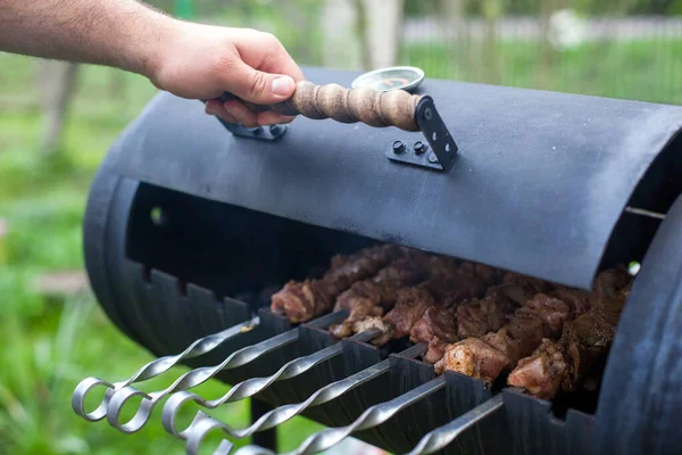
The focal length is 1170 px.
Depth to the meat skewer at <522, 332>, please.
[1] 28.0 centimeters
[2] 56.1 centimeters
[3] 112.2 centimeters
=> [3]
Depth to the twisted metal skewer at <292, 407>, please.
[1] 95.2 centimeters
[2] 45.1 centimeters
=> [1]
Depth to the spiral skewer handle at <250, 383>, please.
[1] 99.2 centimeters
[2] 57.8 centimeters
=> [1]
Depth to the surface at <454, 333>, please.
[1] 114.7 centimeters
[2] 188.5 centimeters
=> [1]
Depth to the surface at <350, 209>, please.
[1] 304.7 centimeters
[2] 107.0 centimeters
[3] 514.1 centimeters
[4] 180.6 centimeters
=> [2]
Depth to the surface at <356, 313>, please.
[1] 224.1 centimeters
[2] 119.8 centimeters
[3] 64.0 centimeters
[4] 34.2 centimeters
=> [2]
